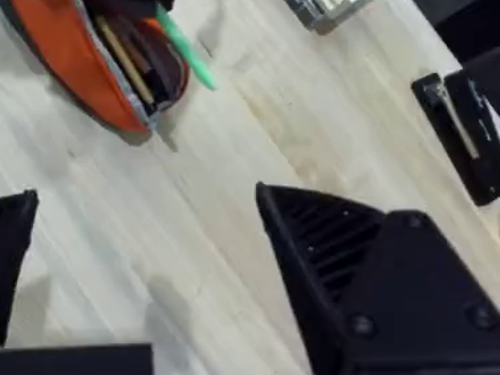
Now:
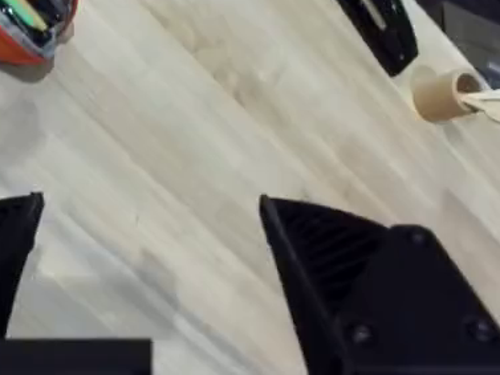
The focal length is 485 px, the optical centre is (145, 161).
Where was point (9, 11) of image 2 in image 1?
[129, 81]
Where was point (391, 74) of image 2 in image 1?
[478, 204]
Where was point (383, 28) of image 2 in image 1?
[476, 157]
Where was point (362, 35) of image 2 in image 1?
[452, 159]
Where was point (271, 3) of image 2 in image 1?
[363, 114]
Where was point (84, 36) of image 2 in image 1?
[184, 114]
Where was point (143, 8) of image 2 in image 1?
[242, 99]
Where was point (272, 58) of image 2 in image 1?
[356, 166]
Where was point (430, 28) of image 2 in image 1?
out of view
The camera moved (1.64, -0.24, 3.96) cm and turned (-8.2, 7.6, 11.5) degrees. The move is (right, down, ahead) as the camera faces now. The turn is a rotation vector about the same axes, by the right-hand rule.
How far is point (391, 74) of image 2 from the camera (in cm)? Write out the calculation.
Same point in image 1: (478, 204)
Lens distortion: small
With the camera's turn undone = (478, 204) rotated by (8.2, -7.6, -11.5) degrees = (388, 78)
Parallax in y = 78 − 74 = 4 px, too small to triangulate
Depth by eye ≈ 64.4 cm
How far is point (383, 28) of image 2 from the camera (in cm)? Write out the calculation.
Same point in image 1: (476, 157)
Lens distortion: small
With the camera's turn undone = (476, 157) rotated by (8.2, -7.6, -11.5) degrees = (381, 34)
Parallax in y = 34 − 28 = 6 px, too small to triangulate
Depth by eye ≈ 61.8 cm
